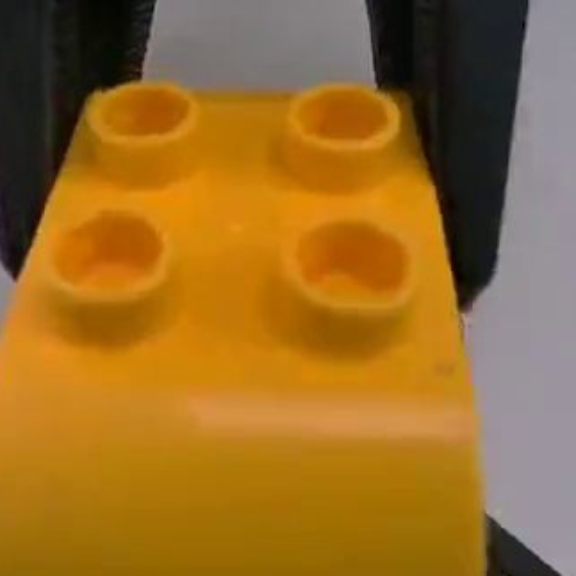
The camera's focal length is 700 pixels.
Side offset from my fingertips to the yellow block near <223, 539>? Measure in mm. Roughly is fine.

1 millimetre right to line up with the yellow block near <223, 539>.

What's the camera's distance to the yellow block near <223, 539>? Measure in mm. Roughly is fine.

The depth is 45 millimetres.

